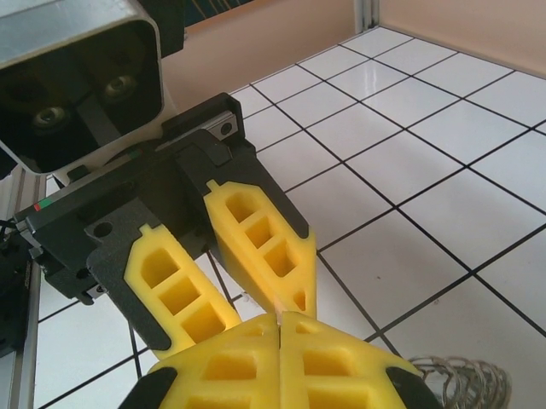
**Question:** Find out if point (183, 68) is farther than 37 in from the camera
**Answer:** Nope

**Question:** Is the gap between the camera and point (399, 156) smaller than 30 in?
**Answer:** Yep

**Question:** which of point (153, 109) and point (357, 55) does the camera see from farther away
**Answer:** Point (357, 55)

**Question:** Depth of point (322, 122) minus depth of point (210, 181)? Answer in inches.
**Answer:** Approx. 14.9 in

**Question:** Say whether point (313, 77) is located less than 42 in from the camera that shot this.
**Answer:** Yep

